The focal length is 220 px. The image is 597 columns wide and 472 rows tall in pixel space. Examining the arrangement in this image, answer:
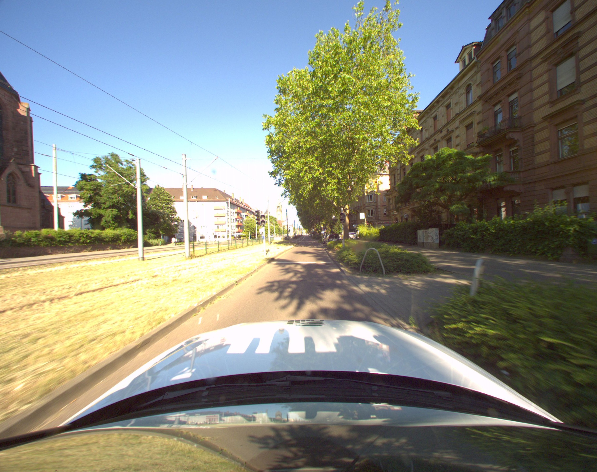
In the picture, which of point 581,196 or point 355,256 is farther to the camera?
point 581,196

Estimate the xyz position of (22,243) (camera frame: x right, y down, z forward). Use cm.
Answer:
(-2942, 92, 2348)

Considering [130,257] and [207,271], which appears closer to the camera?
[207,271]

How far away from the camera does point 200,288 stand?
594cm

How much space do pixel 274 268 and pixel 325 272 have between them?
7.93 feet

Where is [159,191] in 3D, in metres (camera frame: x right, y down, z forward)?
(-40.96, -12.17, 63.82)

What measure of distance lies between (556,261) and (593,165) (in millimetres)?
8495

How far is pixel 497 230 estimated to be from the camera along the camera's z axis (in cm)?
1115

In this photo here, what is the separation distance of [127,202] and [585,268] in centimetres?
5817

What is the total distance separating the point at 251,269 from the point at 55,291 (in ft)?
18.8

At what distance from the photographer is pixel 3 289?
23.6 feet

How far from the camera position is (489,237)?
11548mm

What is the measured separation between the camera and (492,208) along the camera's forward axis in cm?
1873

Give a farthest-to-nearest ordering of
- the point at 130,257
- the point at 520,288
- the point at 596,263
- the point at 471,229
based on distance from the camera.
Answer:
the point at 130,257 > the point at 471,229 > the point at 596,263 > the point at 520,288

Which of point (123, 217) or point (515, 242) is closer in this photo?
point (515, 242)

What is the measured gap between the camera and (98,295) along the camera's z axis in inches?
233

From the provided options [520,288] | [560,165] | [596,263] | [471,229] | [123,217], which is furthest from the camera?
[123,217]

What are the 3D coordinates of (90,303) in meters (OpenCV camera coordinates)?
(-4.91, 1.57, 5.18)

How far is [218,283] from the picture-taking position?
21.4ft

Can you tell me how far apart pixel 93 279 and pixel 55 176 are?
31436 mm

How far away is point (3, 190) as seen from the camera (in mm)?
26413

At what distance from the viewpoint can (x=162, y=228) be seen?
2033 inches

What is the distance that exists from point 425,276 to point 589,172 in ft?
44.9
